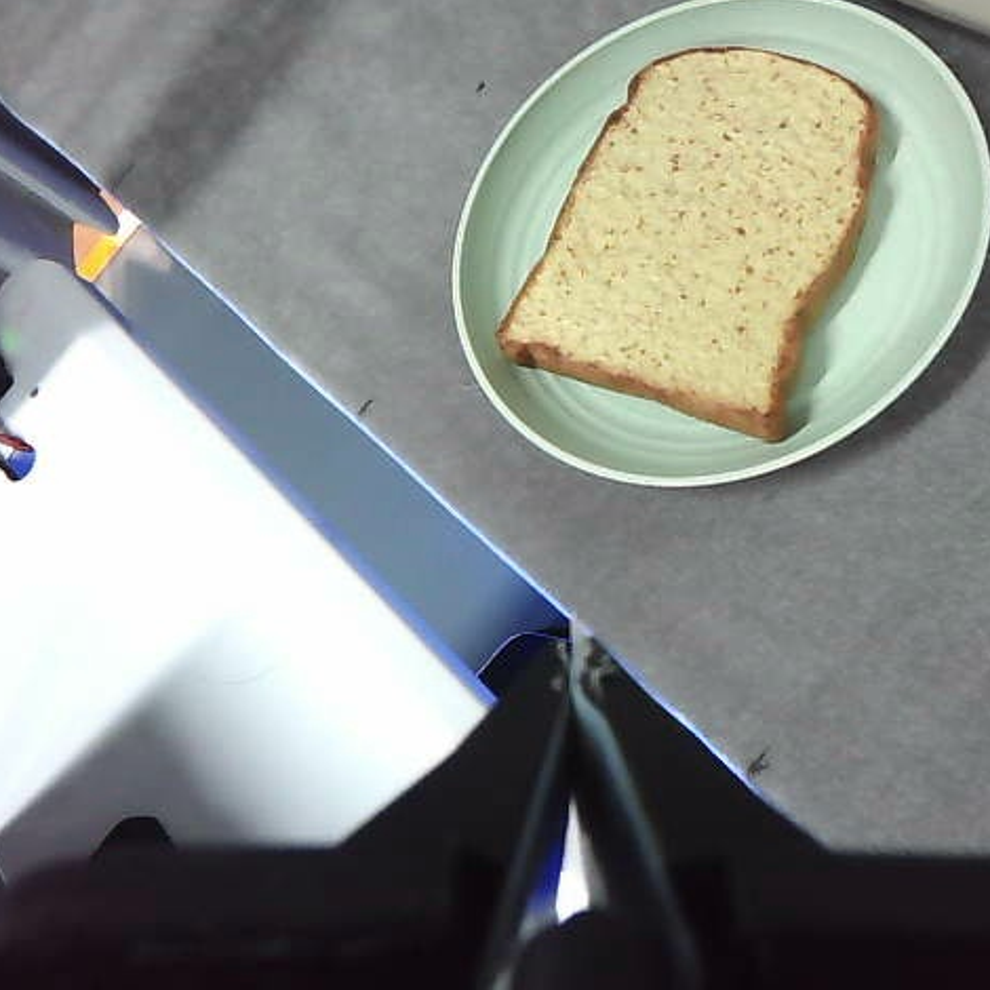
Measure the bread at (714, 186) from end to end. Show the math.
True size ~ 14.5 cm
Edges: (637, 394), (766, 50)
Apparent size = sqrt((766 - 637)**2 + (394 - 50)**2) = 367 px
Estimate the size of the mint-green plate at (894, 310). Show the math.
True size ~ 19.9 cm
Edges: (487, 395), (957, 82)
Apparent size = sqrt((957 - 487)**2 + (395 - 82)**2) = 565 px
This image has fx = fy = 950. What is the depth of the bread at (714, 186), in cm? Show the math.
Distance = focal length * true size / apparent size = 950 * 14.5 / 367 = 37.5 cm
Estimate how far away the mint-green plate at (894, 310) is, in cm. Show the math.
Distance = focal length * true size / apparent size = 950 * 19.9 / 565 = 33.5 cm
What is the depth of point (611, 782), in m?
0.10
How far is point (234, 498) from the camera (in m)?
0.42
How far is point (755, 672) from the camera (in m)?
0.32
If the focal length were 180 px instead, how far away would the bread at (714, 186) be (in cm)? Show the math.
Distance = focal length * true size / apparent size = 180 * 14.5 / 367 = 7.1 cm
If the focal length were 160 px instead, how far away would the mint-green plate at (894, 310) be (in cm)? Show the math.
Distance = focal length * true size / apparent size = 160 * 19.9 / 565 = 5.6 cm
